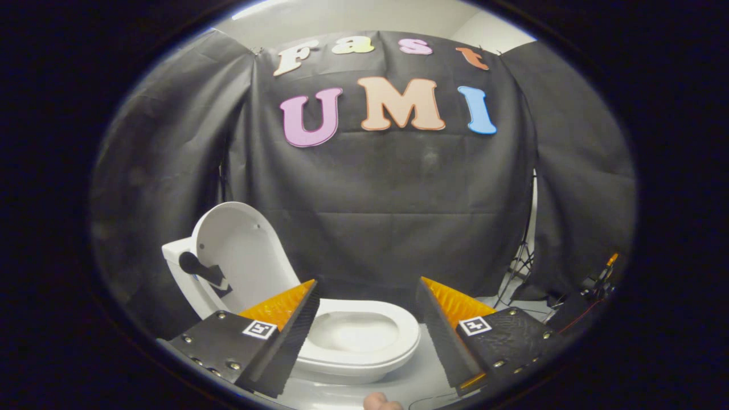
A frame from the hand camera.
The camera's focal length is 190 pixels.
the spot at 254,200 z-depth	32.0 inches.
true distance the spot at 273,151 to the spot at 235,115	13.9 inches.
camera depth of the spot at 340,96	27.6 inches.
the spot at 413,234 depth estimate	31.1 inches.
the spot at 254,200 to the spot at 413,234 straight line	31.1 inches.
the spot at 293,161 depth from viewpoint	31.5 inches.
distance camera to the spot at 345,86	26.9 inches.
